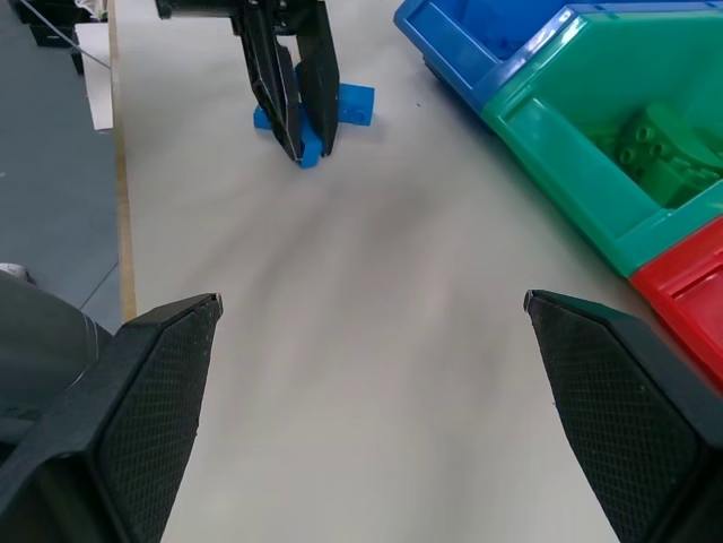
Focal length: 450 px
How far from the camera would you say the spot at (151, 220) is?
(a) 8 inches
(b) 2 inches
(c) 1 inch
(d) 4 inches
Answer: (a) 8 inches
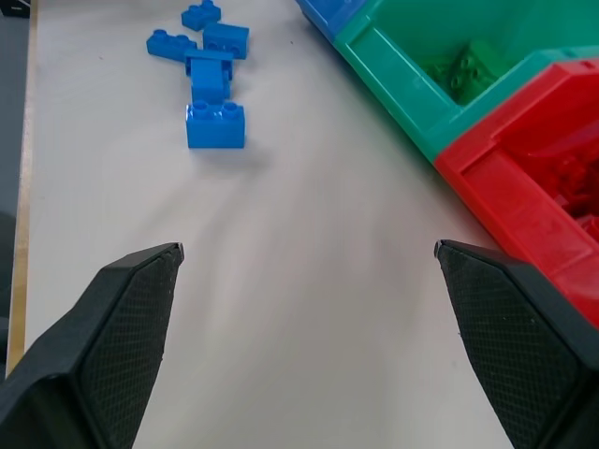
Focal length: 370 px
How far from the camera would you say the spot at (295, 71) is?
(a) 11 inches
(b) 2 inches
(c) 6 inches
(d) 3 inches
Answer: (a) 11 inches
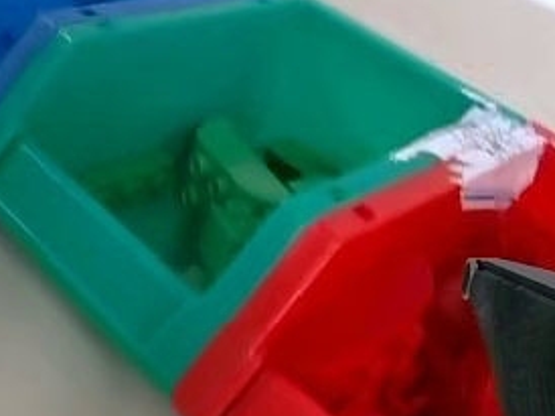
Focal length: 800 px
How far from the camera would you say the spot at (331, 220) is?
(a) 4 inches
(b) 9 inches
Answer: (b) 9 inches
